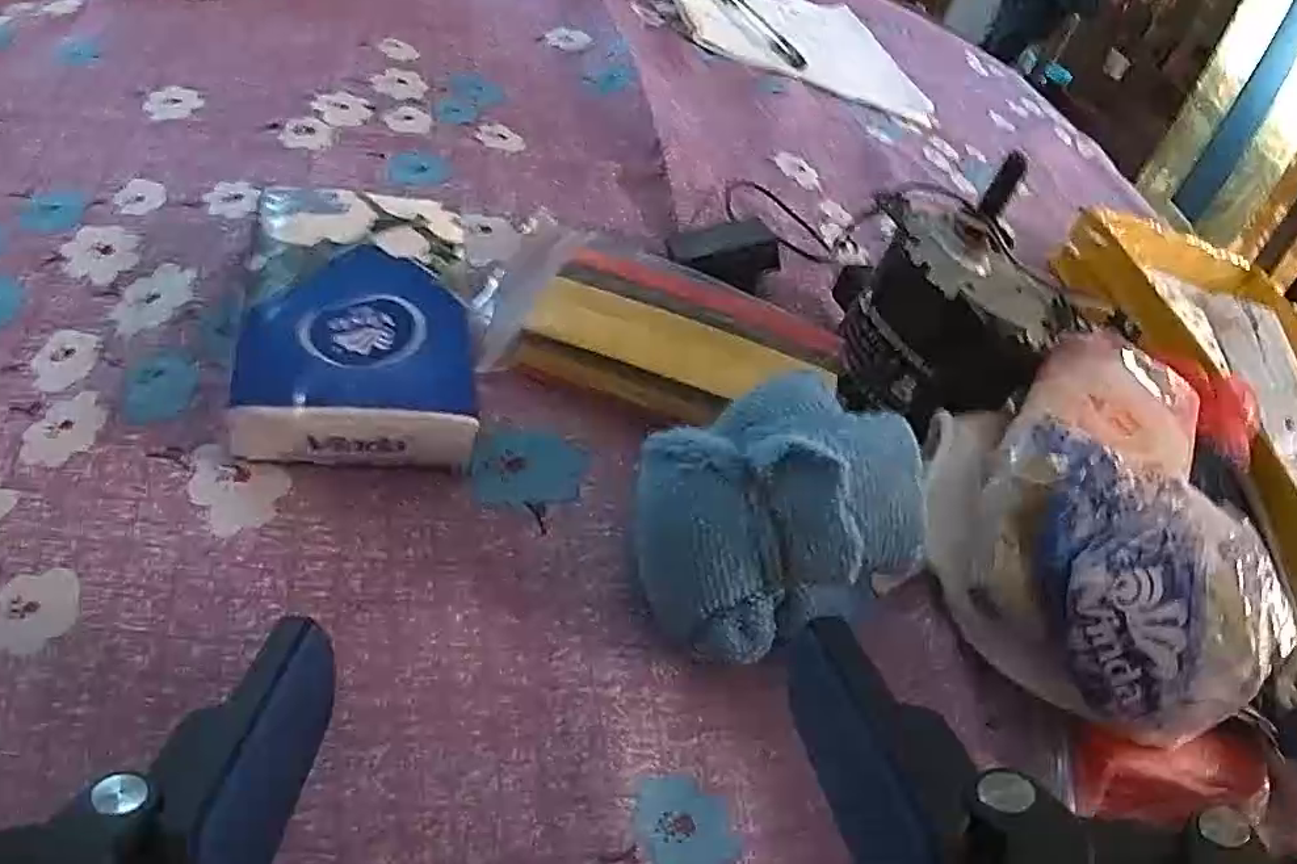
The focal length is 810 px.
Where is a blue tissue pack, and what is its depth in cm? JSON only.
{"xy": [351, 368], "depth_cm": 15.9}
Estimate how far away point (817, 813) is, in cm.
14.4
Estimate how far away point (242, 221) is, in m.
0.217
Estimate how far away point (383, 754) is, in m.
0.132
